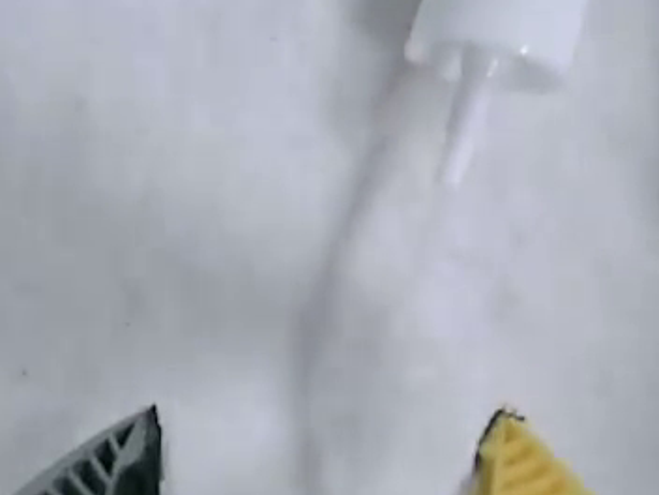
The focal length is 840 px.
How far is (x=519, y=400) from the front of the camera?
0.471 ft

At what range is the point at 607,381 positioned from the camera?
144mm

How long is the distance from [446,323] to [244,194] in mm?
40

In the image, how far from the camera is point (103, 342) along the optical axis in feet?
0.460

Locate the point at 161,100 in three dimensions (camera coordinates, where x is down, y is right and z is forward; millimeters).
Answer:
(-24, -27, 138)

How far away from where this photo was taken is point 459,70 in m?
0.136

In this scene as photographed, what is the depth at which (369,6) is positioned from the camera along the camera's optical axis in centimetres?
13.8

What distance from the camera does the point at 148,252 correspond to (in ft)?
0.457

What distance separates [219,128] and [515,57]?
0.150 feet

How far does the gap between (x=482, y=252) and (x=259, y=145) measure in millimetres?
40

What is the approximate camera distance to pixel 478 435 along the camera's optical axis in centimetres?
14.4

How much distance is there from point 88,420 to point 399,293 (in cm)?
5.7

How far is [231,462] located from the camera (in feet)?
0.467

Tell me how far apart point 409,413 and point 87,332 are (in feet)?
0.184

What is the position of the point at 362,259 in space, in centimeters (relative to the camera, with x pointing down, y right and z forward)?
(0.2, 0.5, 14.1)

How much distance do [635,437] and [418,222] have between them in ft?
0.165

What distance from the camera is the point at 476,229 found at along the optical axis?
14.1 centimetres

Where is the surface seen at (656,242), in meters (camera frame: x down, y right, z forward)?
(0.000, 0.051, 0.143)
